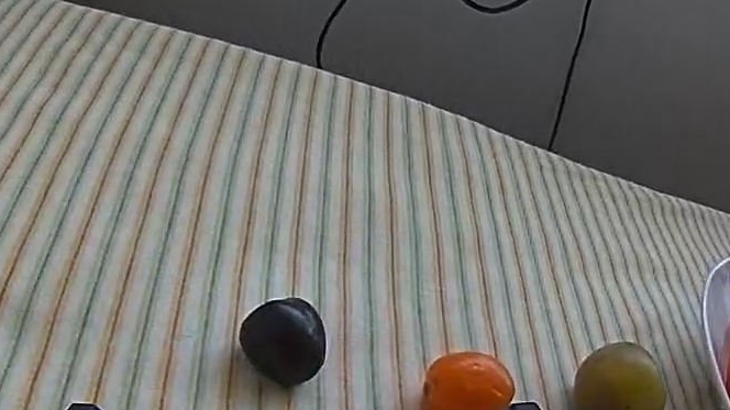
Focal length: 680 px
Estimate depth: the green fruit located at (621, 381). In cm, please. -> 20.5
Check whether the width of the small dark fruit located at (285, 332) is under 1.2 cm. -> nope
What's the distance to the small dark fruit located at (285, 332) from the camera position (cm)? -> 19.0
